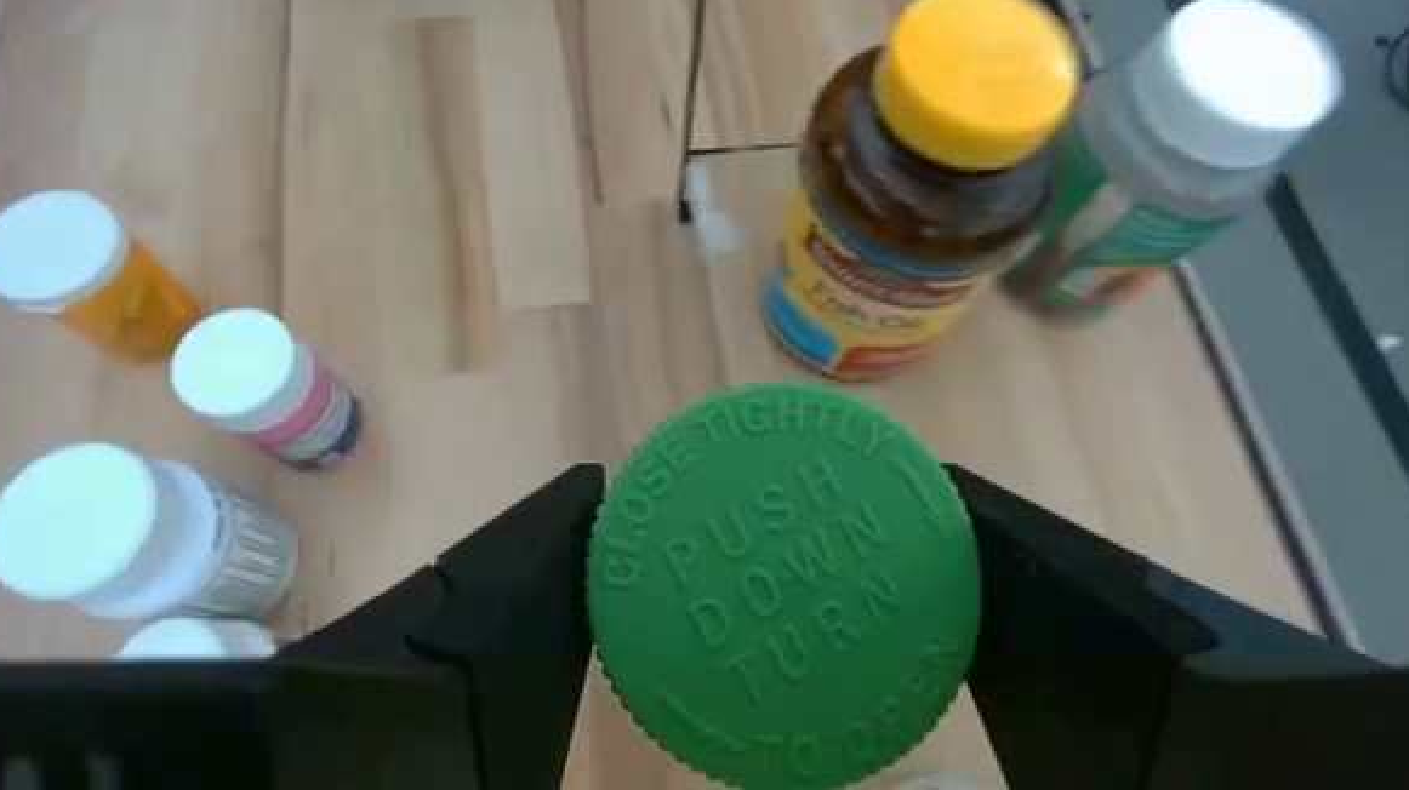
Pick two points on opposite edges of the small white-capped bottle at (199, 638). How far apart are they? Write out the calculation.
True size ≈ 4.2 cm
Opposite edges: (129, 638), (272, 638)
Apparent size = 272 - 129 = 143 px
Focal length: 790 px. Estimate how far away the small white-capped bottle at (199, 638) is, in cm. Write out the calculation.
Distance = focal length · true size / apparent size = 790 · 4.2 / 143 = 23.2 cm
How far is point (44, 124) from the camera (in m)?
0.371
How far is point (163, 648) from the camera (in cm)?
22.8
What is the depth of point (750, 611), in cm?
8.2
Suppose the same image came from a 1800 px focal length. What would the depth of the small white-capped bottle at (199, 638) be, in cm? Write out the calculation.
Distance = focal length · true size / apparent size = 1800 · 4.2 / 143 = 52.9 cm
